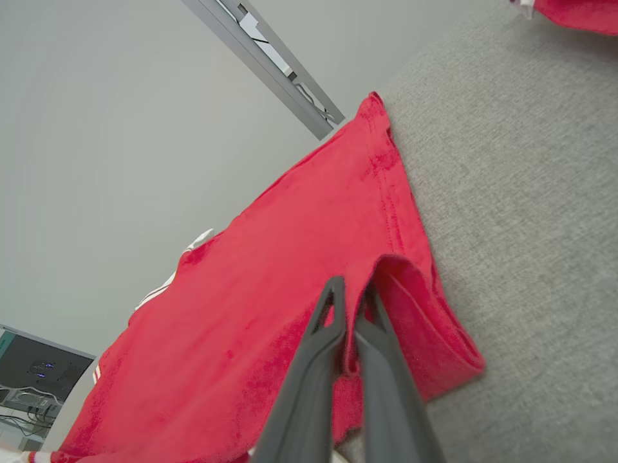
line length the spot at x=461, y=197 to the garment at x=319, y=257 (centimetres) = 8.1
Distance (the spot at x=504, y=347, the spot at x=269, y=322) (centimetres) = 11.8
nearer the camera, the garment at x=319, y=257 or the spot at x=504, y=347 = spot at x=504, y=347
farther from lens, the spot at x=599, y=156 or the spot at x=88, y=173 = spot at x=88, y=173
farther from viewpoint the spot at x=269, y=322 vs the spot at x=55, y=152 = spot at x=55, y=152
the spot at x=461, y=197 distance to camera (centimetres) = 13.4
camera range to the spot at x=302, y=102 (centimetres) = 58.0
